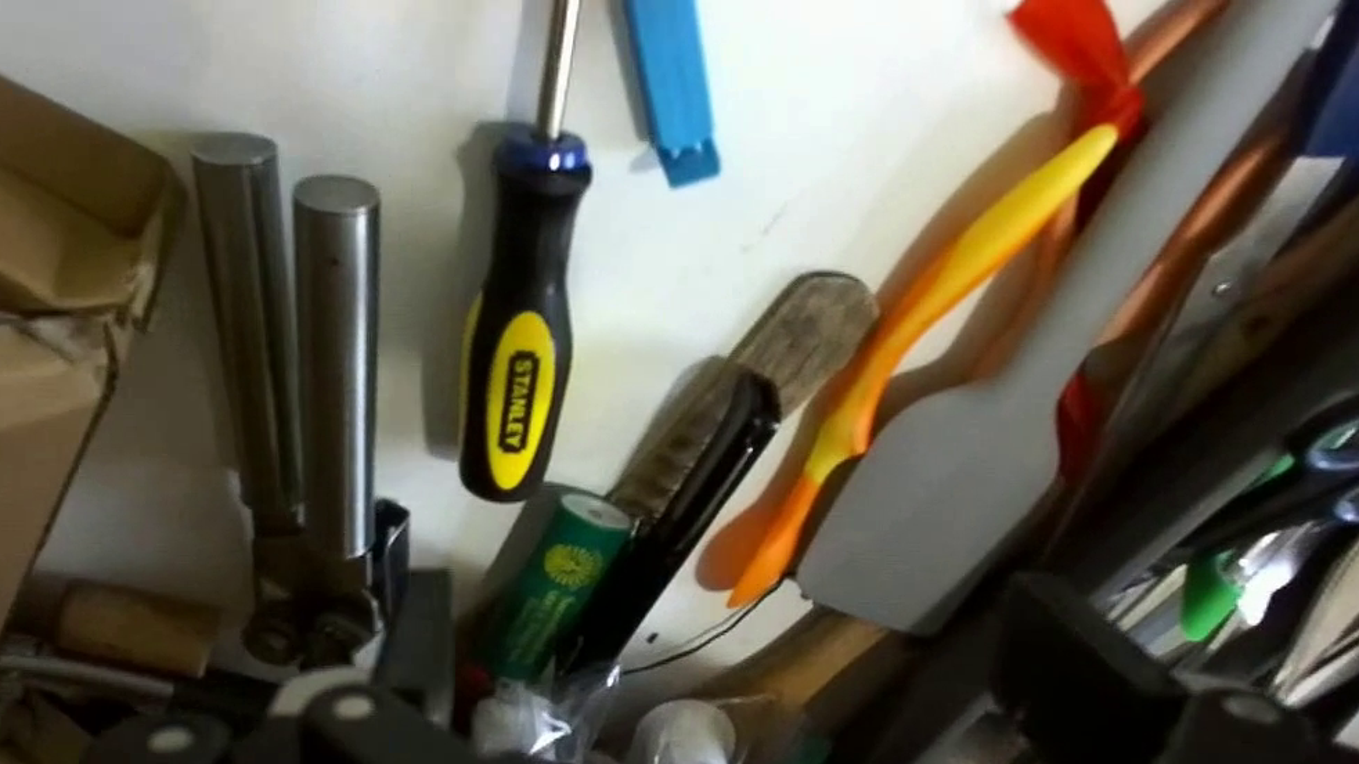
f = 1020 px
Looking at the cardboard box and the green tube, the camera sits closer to the cardboard box.
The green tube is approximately 2.2 centimeters in width.
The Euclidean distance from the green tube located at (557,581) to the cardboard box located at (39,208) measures 16.3 centimeters.
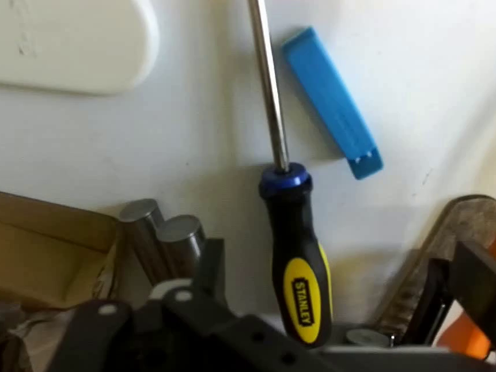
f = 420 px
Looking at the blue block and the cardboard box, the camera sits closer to the blue block.
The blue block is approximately 1.4 centimeters in width.
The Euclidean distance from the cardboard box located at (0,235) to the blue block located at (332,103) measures 16.1 centimeters.
